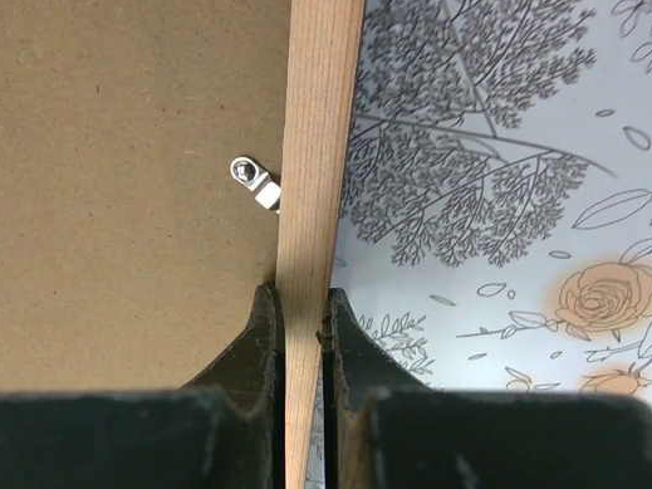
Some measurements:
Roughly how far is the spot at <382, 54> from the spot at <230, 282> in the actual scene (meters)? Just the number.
0.082
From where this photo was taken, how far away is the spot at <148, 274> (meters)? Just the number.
0.157
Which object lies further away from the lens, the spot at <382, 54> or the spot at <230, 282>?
spot at <230, 282>
